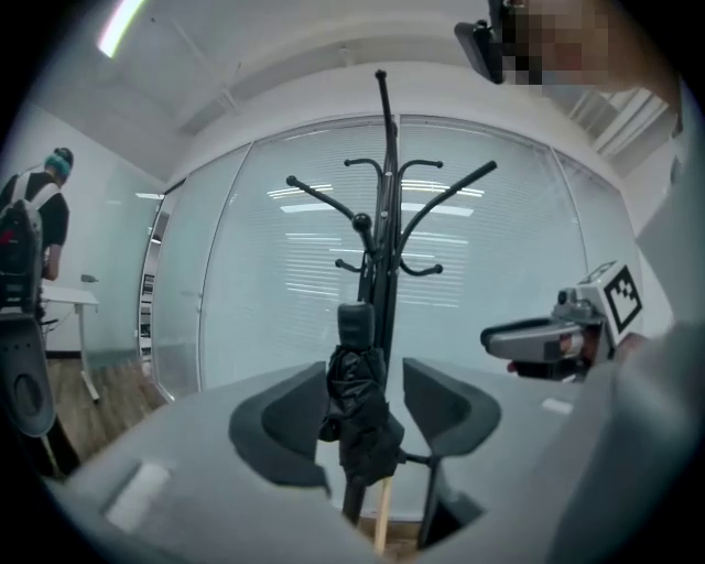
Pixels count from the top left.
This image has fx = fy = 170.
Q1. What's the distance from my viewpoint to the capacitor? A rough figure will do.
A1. I can't answer that: there isn't a capacitor in the photo.

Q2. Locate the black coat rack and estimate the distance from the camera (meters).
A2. (383, 219), 0.29 metres

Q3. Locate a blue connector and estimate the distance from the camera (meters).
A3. I don't see a blue connector.

